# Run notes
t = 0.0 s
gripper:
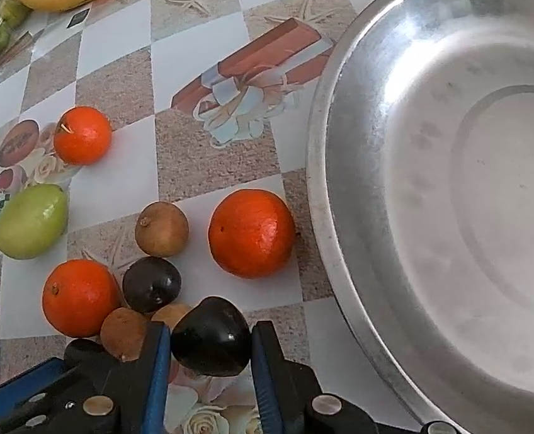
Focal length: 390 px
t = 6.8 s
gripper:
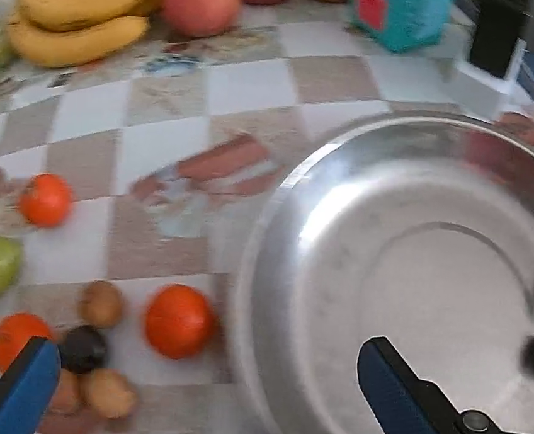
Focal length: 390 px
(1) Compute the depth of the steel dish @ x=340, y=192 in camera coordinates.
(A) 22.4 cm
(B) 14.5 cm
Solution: (A)
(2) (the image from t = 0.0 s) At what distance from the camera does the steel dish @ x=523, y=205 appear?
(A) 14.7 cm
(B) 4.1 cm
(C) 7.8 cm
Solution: (A)
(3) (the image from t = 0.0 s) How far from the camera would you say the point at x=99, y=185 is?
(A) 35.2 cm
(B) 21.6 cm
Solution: (B)
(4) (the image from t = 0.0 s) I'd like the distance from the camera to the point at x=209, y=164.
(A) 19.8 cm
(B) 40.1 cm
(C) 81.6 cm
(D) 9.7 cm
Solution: (A)
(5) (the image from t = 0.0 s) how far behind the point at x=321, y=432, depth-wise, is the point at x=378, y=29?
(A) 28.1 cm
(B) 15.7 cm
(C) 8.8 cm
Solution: (C)
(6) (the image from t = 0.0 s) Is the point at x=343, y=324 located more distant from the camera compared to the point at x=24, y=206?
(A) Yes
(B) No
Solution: (B)
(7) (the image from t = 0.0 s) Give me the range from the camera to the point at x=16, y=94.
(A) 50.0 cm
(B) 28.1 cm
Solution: (B)
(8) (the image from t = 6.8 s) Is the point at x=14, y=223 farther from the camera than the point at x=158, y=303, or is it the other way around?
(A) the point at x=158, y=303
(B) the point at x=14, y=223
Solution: (B)
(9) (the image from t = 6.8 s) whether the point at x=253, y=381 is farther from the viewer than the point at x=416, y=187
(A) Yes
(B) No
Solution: (B)
